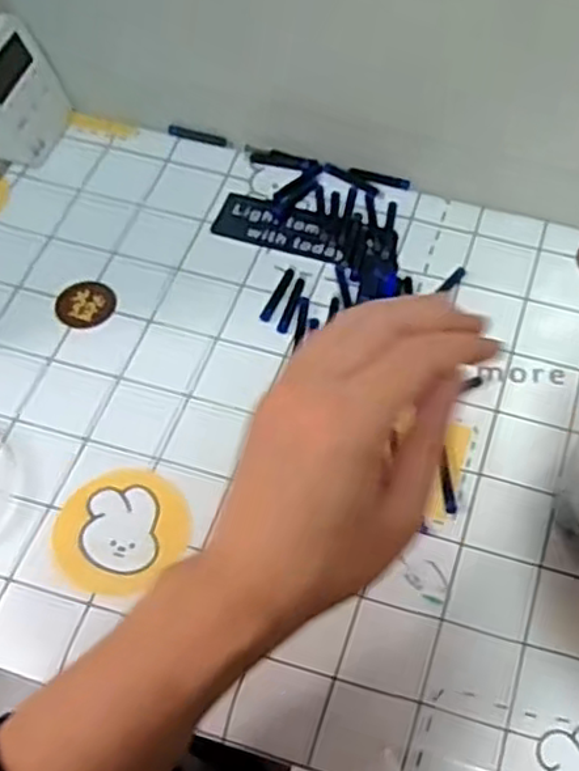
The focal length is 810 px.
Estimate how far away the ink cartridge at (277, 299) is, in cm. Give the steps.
Opposite edges: (292, 269), (263, 322)
Physical size ≈ 4.1 cm
Size in the image = √((292 - 263)² + (322 - 269)²) = 60 px
Distance = focal length · physical size / size in the image = 810 · 4.1 / 60 = 55.3 cm
